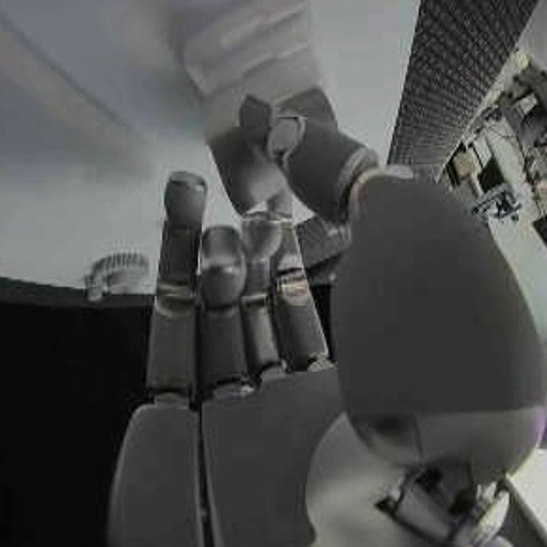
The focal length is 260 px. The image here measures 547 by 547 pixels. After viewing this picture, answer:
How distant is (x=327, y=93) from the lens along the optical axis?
137 mm

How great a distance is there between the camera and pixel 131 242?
222 mm

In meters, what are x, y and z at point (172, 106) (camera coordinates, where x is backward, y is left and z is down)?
(-0.116, 0.055, -0.065)

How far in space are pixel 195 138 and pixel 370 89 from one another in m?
0.12

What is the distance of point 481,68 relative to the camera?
14.9cm

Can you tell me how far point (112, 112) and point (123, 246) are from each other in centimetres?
13.9

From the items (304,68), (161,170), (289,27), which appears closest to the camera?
(289,27)

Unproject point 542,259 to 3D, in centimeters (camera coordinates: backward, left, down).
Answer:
(-221.4, -365.8, 2.9)

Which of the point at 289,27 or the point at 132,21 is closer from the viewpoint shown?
the point at 132,21

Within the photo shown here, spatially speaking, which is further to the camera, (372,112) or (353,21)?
(372,112)

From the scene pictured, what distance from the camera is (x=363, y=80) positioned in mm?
136

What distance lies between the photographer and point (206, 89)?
0.11 meters

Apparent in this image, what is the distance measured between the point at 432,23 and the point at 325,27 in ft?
0.27

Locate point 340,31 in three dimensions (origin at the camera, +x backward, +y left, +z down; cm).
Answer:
(-10.1, -3.0, -9.8)

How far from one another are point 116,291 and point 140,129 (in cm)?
24.7

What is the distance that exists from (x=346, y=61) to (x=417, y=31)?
0.181 feet

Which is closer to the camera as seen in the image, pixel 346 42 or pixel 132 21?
pixel 132 21

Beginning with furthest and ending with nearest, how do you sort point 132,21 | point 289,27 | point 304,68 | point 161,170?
point 161,170, point 304,68, point 289,27, point 132,21

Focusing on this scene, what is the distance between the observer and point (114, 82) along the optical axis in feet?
0.30

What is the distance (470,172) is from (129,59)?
169.4cm

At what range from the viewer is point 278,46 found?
0.333ft

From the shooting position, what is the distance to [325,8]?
0.09 meters

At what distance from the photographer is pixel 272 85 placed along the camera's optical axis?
0.12 meters
